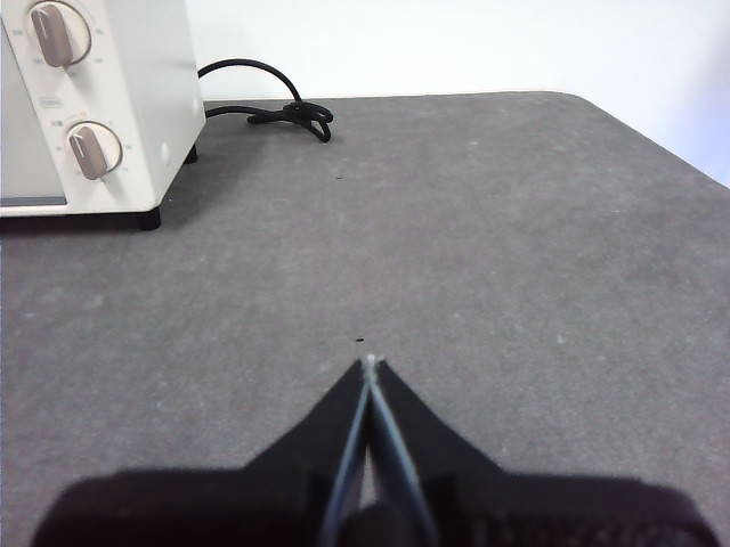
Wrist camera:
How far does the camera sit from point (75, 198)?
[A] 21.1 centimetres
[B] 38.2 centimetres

B

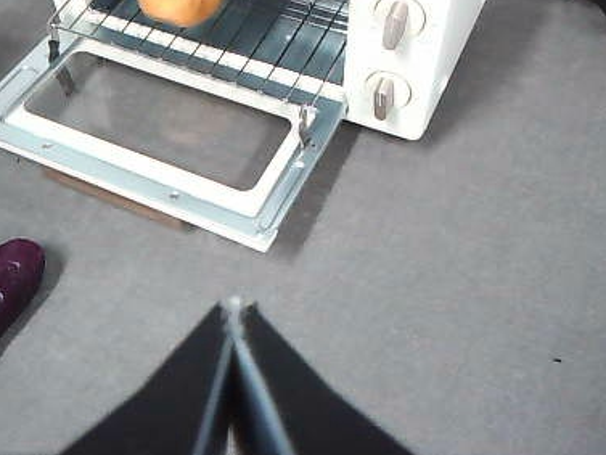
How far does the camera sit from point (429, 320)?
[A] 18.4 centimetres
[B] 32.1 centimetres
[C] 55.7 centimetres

C

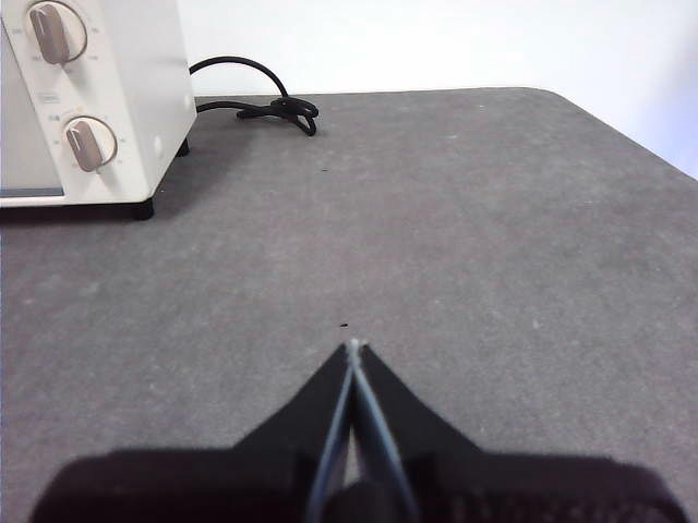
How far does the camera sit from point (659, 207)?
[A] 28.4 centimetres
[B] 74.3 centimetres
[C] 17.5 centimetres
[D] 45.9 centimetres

D

